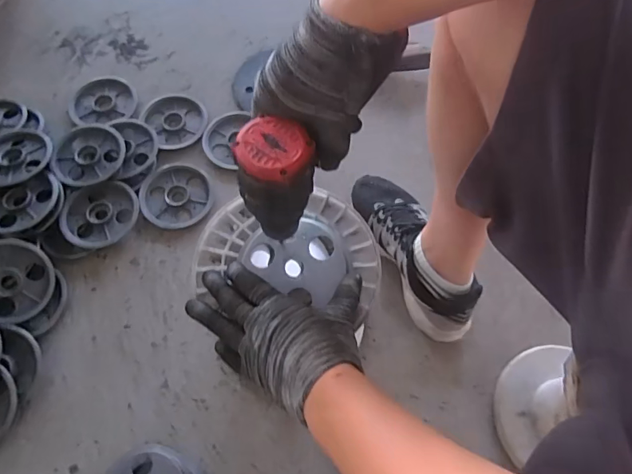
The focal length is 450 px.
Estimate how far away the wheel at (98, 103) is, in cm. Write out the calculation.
Edges: (68, 112), (137, 95)
True size ≈ 13.5 cm
Size in pixels = sqrt((137 - 68)^2 + (112 - 95)^2) = 71 px
Depth = focal length * true size / size in pixels = 450 * 13.5 / 71 = 85.6 cm
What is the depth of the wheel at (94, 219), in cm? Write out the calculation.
Edges: (60, 214), (138, 214)
True size ≈ 13.0 cm
Size in pixels = 138 - 60 = 78 px
Depth = focal length * true size / size in pixels = 450 * 13.0 / 78 = 75.0 cm
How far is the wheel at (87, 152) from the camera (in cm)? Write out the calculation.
Edges: (52, 156), (125, 156)
True size ≈ 12.7 cm
Size in pixels = 125 - 52 = 73 px
Depth = focal length * true size / size in pixels = 450 * 12.7 / 73 = 78.3 cm
